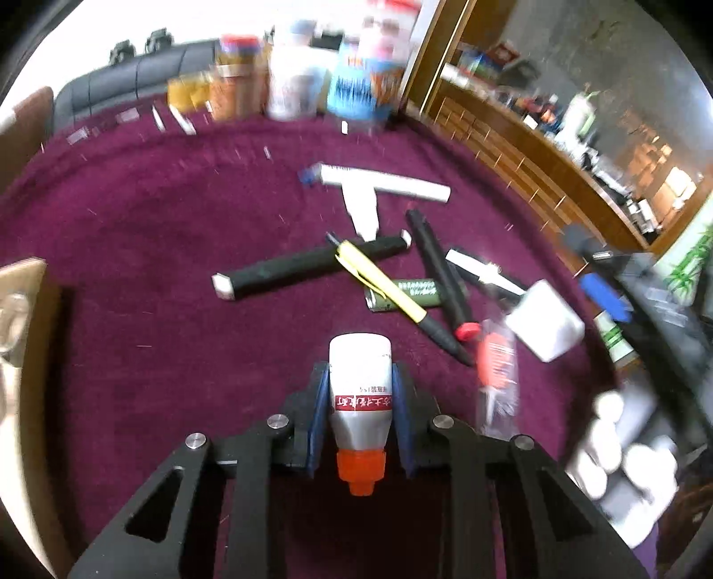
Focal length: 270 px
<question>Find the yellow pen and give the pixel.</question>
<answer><383, 285></answer>
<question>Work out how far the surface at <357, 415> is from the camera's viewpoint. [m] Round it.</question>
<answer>about 0.10 m</answer>
